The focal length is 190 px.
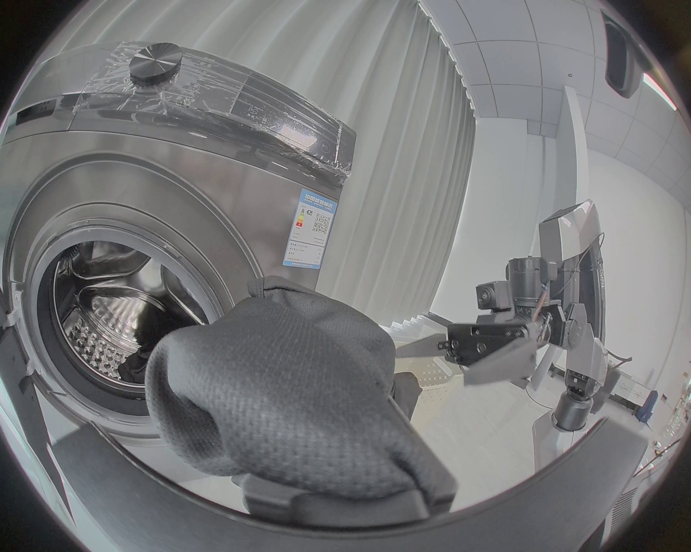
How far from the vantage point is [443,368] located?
2.102ft

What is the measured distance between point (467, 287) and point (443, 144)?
5.207ft

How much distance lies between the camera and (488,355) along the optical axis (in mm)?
144

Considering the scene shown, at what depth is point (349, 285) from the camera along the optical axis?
3.376 ft

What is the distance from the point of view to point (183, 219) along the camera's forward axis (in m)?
0.16

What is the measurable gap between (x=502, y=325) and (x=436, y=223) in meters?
1.56

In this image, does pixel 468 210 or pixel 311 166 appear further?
pixel 468 210

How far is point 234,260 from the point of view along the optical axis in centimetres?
21.3

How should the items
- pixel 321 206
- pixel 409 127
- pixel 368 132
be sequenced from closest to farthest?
pixel 321 206, pixel 368 132, pixel 409 127

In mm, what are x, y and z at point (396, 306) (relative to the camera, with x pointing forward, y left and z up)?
(1503, -428, -257)

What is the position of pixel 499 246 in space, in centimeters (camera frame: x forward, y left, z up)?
(175.5, -177.3, 33.0)

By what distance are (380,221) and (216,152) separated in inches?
37.36

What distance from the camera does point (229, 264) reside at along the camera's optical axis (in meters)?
0.21

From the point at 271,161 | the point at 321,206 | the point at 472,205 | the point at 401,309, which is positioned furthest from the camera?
the point at 472,205

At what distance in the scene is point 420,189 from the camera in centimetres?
118.3

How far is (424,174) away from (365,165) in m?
0.60

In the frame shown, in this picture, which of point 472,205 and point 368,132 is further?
point 472,205

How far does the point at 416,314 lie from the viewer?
1943mm

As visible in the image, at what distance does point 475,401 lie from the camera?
2.759 feet

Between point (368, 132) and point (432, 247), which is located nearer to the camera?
point (368, 132)

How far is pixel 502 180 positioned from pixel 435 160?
129.3 cm

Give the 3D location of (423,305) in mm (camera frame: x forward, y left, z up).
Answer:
(1990, -875, -341)

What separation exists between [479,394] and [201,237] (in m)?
1.51
